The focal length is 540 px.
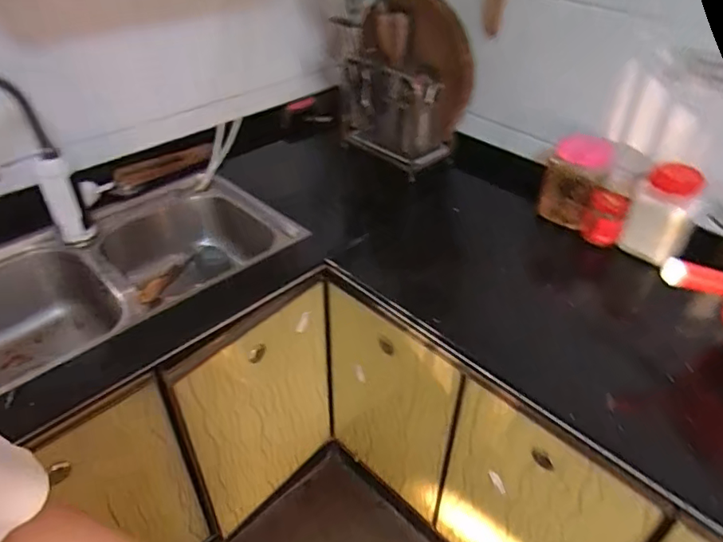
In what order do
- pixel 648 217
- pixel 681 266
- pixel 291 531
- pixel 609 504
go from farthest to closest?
1. pixel 291 531
2. pixel 648 217
3. pixel 609 504
4. pixel 681 266

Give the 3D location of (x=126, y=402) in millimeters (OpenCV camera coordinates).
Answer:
(-396, 221, 915)

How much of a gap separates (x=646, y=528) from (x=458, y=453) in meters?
0.379

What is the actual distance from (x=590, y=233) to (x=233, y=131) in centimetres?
96.8

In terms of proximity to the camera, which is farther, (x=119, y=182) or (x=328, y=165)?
(x=328, y=165)

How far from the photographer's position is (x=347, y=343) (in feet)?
4.251

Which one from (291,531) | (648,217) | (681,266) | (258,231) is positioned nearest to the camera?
(681,266)

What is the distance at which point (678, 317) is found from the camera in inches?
46.31

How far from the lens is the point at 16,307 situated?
1.129 meters

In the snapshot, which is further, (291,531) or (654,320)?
(291,531)

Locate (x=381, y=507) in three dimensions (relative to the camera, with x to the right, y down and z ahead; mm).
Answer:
(54, 637, 1441)

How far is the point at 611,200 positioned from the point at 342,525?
1.068 meters

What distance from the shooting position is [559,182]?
1131 millimetres

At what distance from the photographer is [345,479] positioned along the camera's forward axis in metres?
1.515

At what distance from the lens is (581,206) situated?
113.0 centimetres

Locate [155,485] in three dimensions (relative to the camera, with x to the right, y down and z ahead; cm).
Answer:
(-38.6, 40.1, 101.4)

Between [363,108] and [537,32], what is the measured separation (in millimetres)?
470

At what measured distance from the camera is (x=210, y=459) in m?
1.106

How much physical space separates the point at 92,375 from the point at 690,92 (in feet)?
3.765

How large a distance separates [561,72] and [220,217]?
987 mm

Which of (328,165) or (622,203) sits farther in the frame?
(328,165)

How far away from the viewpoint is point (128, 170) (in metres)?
1.218

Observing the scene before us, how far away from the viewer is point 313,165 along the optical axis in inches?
55.66
